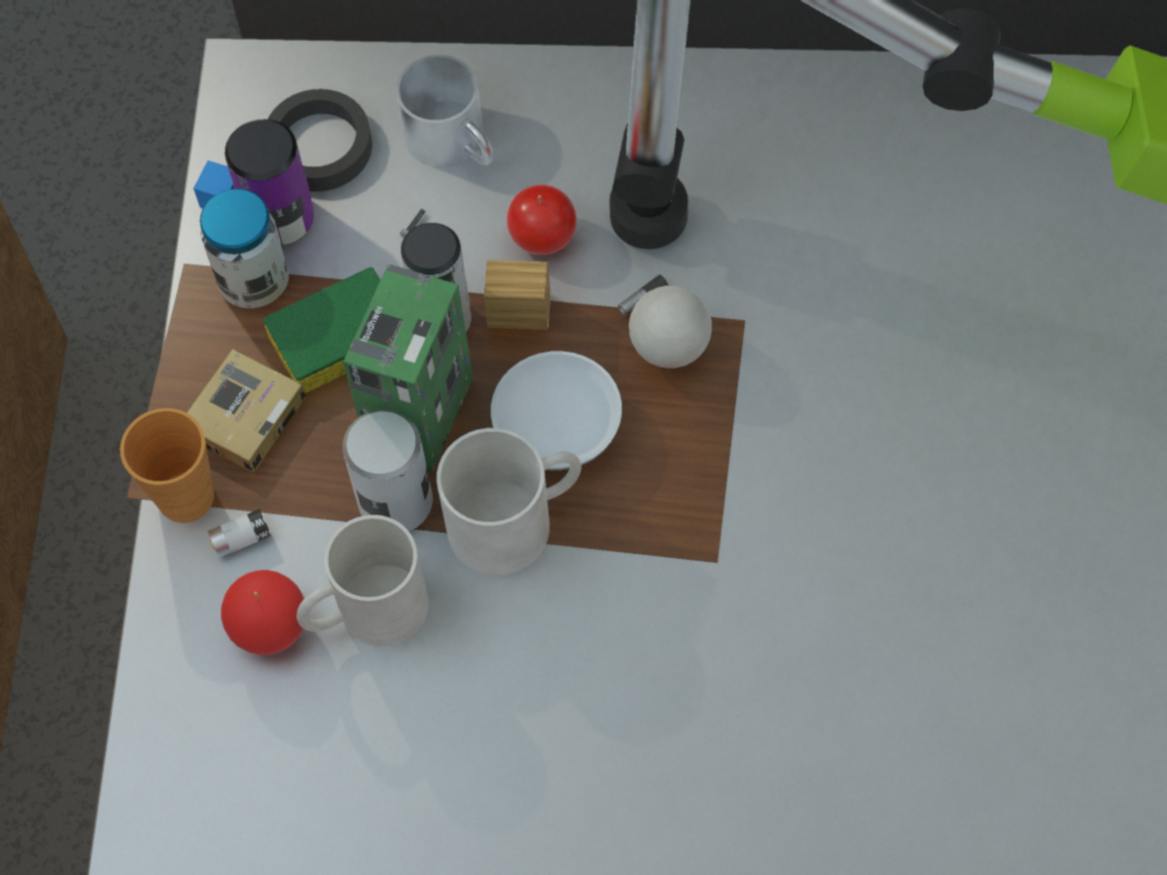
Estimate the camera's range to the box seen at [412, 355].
Approx. 1.86 meters

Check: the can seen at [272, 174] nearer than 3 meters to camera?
Yes

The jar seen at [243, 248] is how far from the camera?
Approx. 1.99 meters

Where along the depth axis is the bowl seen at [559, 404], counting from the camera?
Approx. 2.03 meters

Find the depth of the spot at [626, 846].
Approx. 1.85 meters

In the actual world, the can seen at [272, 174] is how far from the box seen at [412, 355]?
Approx. 0.26 meters

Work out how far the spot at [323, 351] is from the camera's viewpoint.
Approx. 2.02 meters

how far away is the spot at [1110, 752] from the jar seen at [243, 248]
Approx. 0.87 meters

